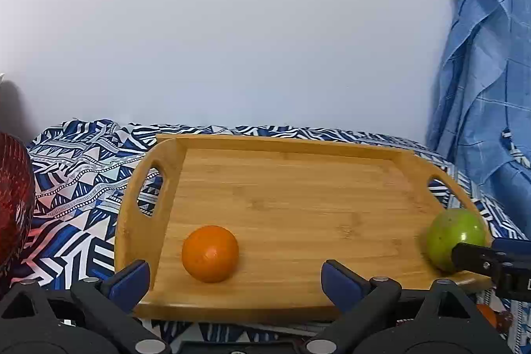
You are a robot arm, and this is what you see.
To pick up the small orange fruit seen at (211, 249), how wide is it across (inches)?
about 1.5 inches
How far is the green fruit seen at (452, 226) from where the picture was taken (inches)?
about 7.6 inches
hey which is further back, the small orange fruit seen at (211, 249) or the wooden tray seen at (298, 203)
the wooden tray
